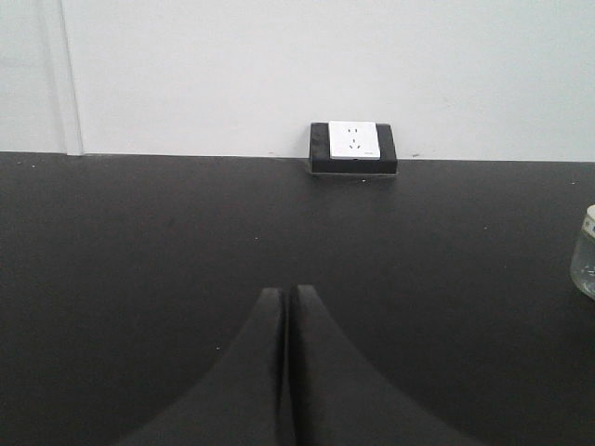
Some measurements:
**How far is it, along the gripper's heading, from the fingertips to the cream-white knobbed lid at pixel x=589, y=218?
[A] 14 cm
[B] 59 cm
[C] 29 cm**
[C]

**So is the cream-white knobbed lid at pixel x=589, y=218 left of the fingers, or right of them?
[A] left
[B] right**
[B]

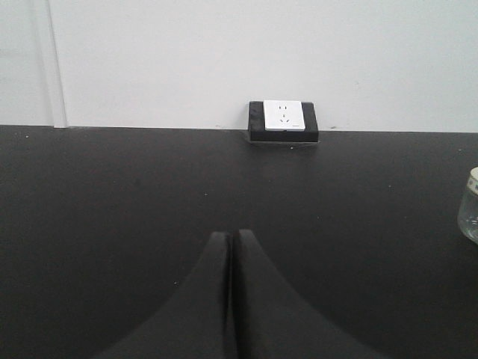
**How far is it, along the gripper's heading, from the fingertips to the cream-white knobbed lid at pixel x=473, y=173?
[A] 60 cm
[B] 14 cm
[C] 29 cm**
[C]

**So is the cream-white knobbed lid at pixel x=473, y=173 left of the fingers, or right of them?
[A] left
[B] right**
[B]

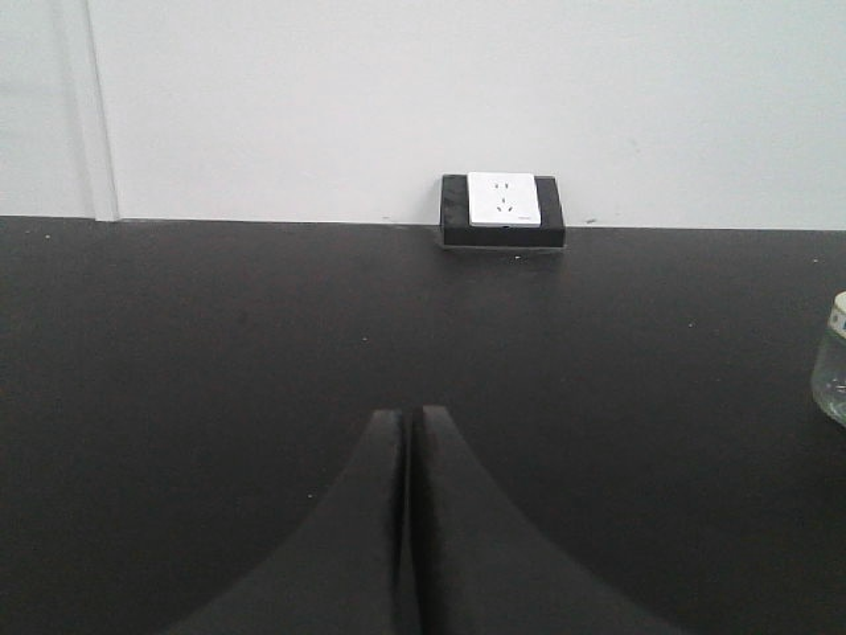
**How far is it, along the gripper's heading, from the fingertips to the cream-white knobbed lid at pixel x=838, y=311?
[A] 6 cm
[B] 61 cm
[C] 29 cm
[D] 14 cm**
[C]

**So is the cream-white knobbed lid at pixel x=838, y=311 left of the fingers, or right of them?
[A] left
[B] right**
[B]

